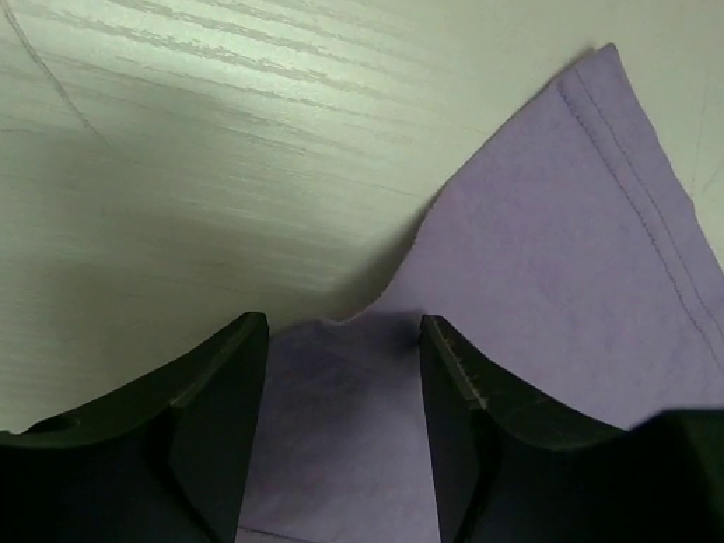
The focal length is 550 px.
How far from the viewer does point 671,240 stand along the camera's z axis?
7.65 inches

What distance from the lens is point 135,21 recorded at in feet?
0.400

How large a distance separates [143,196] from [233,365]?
0.161ft

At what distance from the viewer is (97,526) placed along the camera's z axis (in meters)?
0.060

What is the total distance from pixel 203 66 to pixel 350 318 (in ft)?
0.254

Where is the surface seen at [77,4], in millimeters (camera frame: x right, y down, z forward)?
(-62, -58, 117)

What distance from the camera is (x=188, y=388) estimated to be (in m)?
0.093

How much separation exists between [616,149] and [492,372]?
0.110 m

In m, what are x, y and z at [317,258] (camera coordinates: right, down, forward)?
(-0.012, -0.004, 0.152)

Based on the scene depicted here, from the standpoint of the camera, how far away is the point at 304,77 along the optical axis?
138mm

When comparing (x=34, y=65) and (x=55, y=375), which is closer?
(x=34, y=65)

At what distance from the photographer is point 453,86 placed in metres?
0.152

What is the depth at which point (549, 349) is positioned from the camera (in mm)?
187

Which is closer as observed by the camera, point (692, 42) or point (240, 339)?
point (240, 339)

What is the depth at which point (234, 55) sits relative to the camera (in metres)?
0.131

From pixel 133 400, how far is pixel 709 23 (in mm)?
201

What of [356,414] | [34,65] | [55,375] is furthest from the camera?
[356,414]

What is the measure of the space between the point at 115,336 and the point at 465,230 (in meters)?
0.101

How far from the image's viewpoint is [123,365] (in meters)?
0.143

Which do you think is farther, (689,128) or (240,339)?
(689,128)

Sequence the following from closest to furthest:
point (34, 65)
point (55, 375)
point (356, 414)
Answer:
point (34, 65), point (55, 375), point (356, 414)

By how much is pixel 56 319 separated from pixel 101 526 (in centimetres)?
8.8

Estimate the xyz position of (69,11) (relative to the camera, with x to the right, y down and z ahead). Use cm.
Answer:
(-6.4, -5.6, 11.7)
